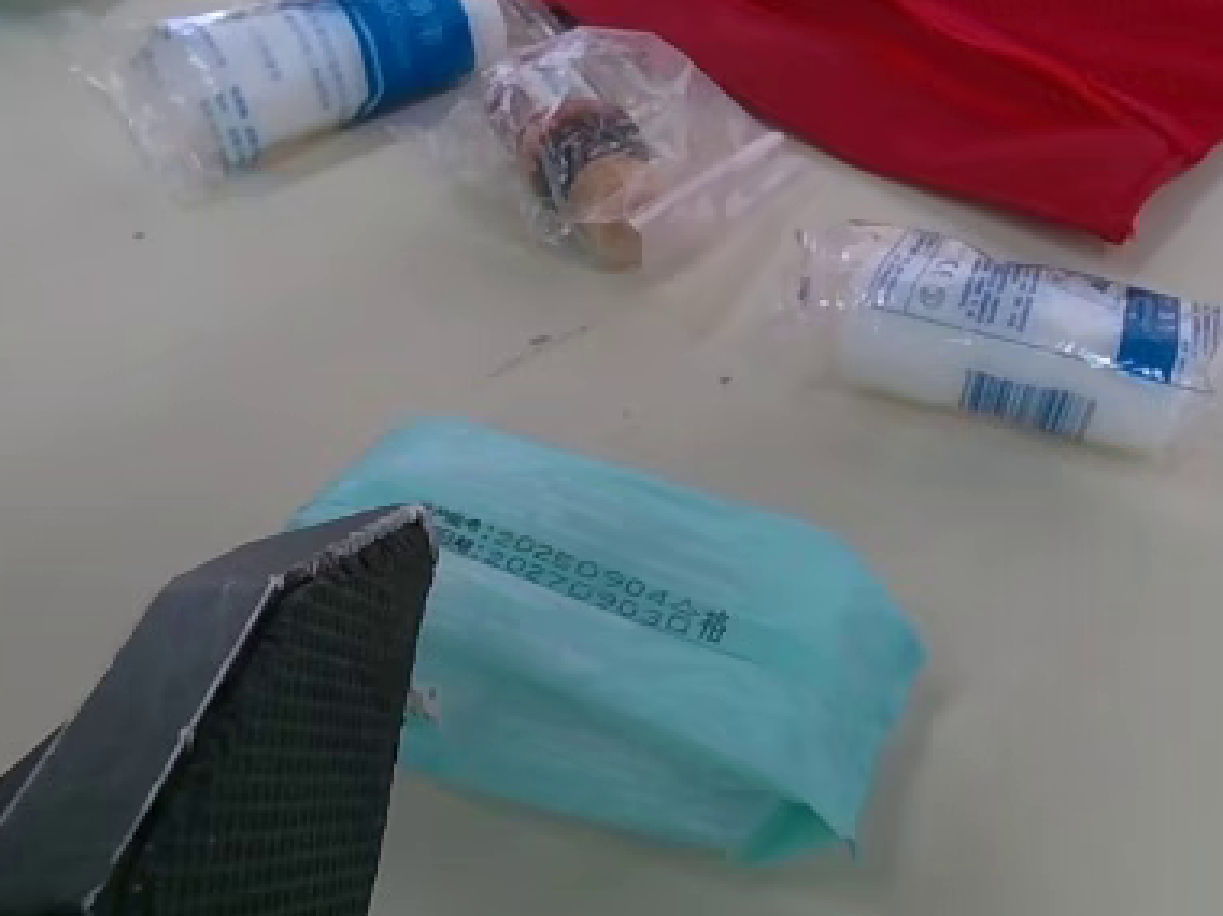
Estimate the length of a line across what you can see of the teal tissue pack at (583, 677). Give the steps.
Real size: about 5.0 cm
Opposite edges: (546, 806), (642, 475)
Size in the image = sqrt((642 - 546)^2 + (806 - 475)^2) = 345 px
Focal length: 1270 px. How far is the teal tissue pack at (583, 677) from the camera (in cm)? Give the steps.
Distance = focal length * real size / size in the image = 1270 * 5.0 / 345 = 18.4 cm
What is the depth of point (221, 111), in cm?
28.4
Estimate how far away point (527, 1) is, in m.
0.335
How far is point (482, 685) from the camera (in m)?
0.167
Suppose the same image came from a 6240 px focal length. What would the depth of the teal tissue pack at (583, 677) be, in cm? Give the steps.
Distance = focal length * real size / size in the image = 6240 * 5.0 / 345 = 90.4 cm
